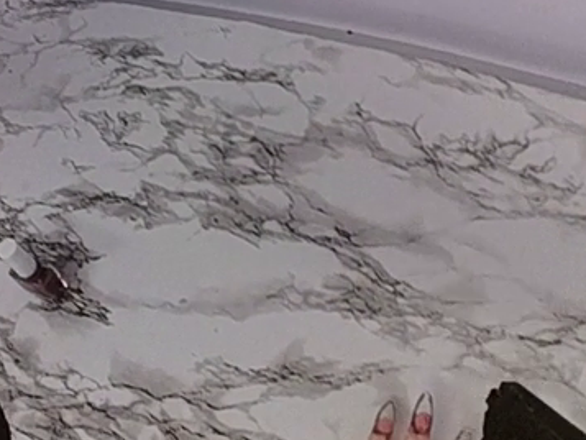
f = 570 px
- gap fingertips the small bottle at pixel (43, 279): 13 inches
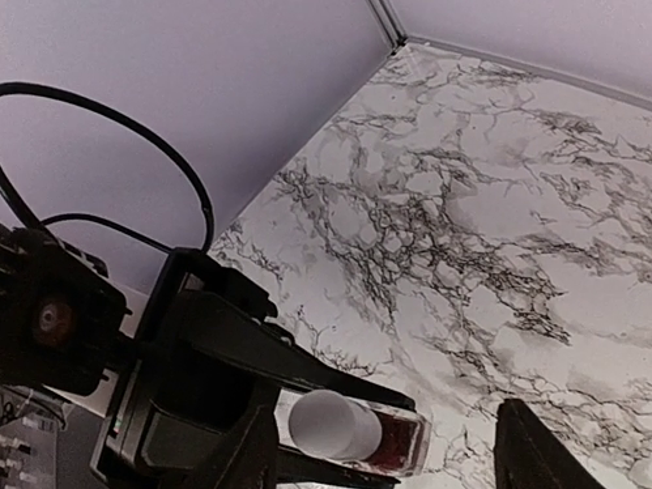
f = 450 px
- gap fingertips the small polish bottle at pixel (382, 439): 1 inch
